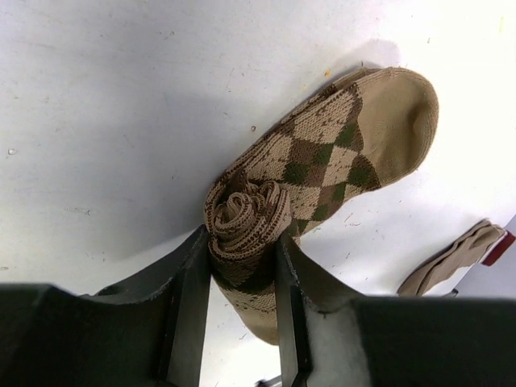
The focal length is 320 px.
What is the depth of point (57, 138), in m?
0.10
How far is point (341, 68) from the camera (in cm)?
14.8
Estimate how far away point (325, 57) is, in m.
0.14
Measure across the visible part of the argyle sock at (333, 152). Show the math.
Actual span: about 12.7 cm
Edge pixels: (222, 292), (400, 68)
Apparent span = sqrt((400 - 222)^2 + (292 - 68)^2) = 286 px
